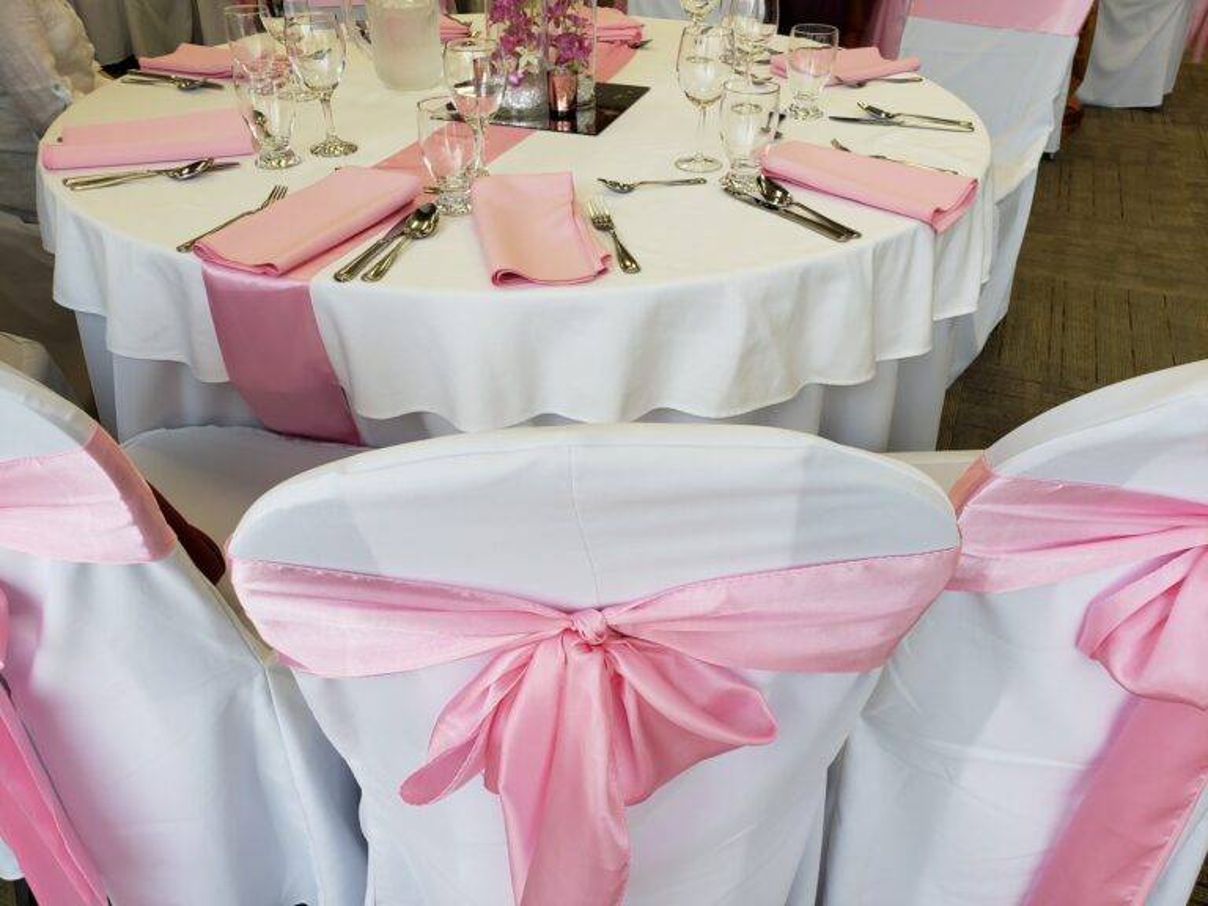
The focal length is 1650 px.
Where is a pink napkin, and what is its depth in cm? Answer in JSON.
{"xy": [310, 220], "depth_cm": 208.9}
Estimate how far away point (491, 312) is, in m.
1.97
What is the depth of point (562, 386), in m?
2.04
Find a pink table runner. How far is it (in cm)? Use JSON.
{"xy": [288, 312], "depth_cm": 202.1}
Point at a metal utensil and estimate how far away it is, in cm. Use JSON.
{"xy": [147, 173], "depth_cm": 225.8}
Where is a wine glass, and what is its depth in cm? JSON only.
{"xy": [320, 69], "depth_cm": 238.1}
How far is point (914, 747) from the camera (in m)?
1.85
